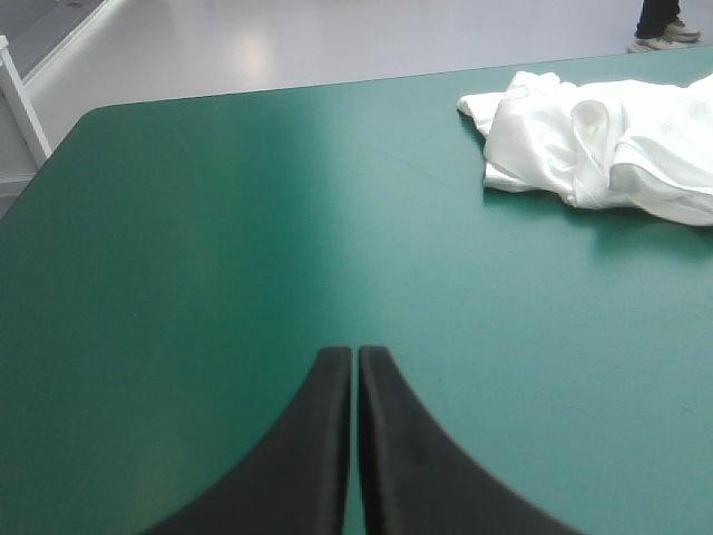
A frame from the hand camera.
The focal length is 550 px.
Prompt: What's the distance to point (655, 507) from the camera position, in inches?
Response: 10.3 inches

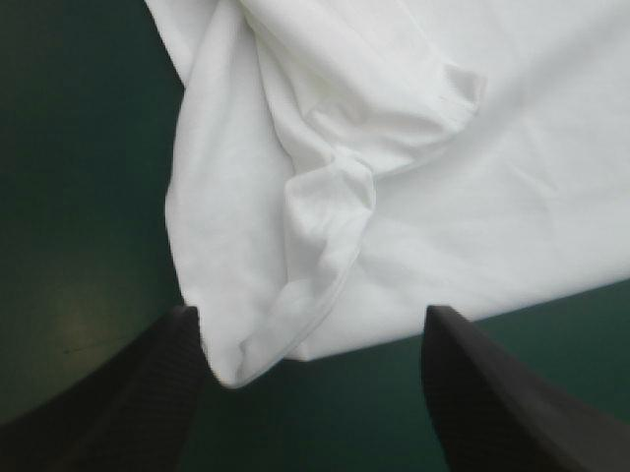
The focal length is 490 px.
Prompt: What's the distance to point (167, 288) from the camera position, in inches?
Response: 8.0 inches

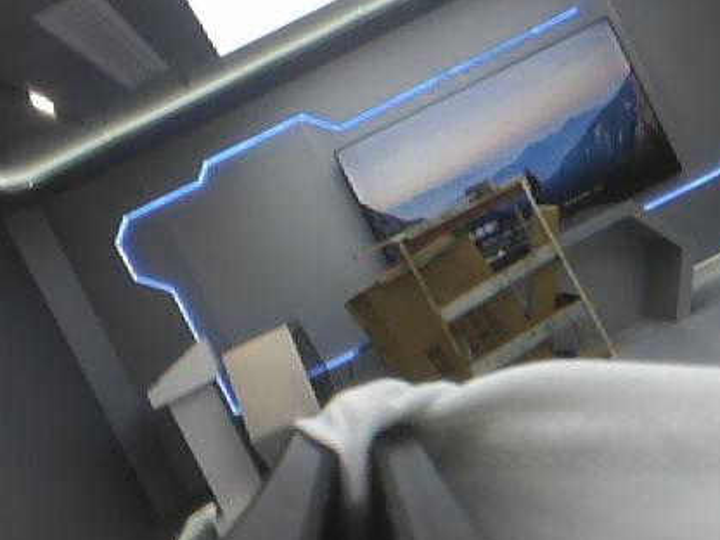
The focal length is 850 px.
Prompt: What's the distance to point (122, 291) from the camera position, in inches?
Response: 214.4 inches

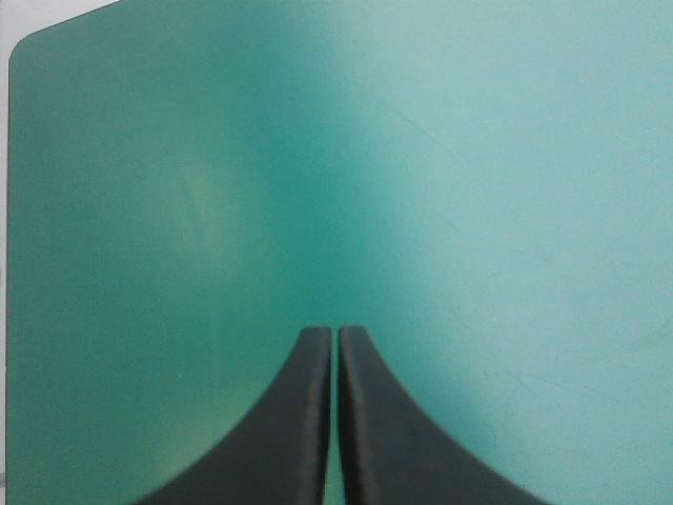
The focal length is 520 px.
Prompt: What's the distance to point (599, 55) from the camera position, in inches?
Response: 17.4 inches

